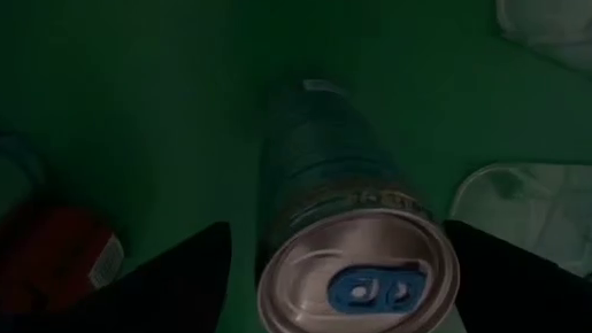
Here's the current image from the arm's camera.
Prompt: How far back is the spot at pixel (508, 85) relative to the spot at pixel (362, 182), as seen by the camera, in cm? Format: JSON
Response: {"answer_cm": 12.1}

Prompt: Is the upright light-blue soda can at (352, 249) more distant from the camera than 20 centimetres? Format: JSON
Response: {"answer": false}

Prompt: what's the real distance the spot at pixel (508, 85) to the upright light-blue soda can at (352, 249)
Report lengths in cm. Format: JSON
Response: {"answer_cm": 17.6}

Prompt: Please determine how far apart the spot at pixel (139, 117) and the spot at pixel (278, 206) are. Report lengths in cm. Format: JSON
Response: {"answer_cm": 14.1}

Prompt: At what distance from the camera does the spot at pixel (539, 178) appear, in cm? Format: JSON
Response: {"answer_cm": 23.9}

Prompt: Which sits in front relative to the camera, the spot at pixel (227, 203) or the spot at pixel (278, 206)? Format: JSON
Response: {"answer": "spot at pixel (278, 206)"}

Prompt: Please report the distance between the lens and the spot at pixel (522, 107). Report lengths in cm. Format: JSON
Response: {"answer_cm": 21.8}

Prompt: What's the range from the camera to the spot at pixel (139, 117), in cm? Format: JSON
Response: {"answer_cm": 20.3}

